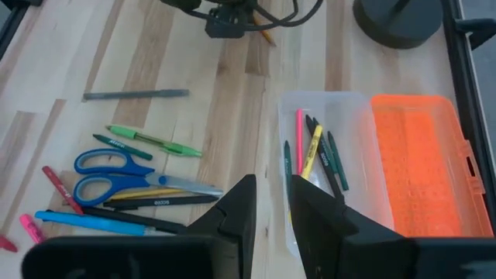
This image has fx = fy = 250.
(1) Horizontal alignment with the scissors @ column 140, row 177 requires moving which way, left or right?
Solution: left
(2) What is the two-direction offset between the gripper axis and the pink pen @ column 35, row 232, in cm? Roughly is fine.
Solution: left by 27, down by 15
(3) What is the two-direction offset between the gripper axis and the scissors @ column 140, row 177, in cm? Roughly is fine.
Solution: left by 15, down by 10
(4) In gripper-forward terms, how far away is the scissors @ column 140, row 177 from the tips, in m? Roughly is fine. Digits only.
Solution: 0.20
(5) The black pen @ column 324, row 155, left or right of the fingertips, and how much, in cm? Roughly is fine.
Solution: right by 10
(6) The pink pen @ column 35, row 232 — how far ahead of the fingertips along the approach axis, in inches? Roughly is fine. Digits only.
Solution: 6
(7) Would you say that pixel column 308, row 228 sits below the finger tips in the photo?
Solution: yes
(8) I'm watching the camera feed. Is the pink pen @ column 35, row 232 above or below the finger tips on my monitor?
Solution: below
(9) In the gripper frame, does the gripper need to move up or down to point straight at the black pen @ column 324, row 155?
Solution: down
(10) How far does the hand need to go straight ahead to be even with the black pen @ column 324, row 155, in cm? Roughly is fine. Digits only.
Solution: 23
